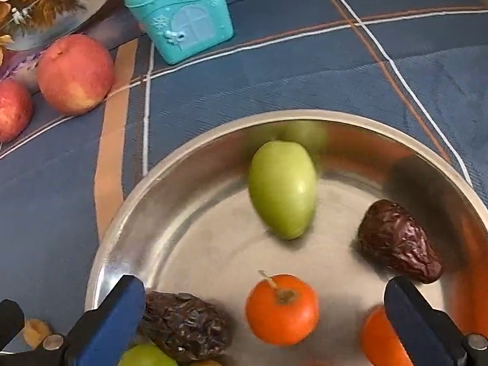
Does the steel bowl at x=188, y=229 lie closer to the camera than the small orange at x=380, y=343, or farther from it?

Farther

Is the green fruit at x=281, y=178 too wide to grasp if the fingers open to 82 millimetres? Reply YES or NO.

NO

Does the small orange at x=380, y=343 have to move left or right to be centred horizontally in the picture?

Left

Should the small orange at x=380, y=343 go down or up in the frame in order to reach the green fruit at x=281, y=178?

Up

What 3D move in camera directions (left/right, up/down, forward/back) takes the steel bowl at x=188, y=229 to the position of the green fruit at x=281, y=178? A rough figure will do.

Right 54 millimetres, then up 29 millimetres, then back 29 millimetres

